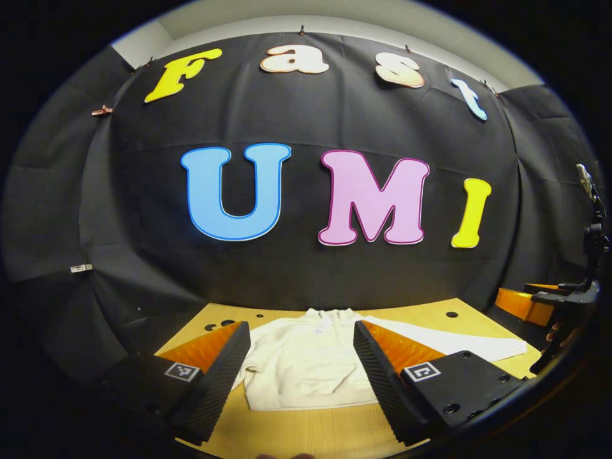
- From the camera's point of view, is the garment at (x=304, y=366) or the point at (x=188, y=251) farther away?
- the point at (x=188, y=251)
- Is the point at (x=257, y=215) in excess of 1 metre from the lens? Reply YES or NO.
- NO
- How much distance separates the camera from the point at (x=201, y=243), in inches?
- approx. 23.9 inches
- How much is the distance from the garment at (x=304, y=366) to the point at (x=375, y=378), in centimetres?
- approx. 43.1 centimetres
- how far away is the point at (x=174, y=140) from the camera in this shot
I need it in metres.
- approx. 0.515 metres
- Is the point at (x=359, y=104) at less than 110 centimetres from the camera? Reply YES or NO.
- YES
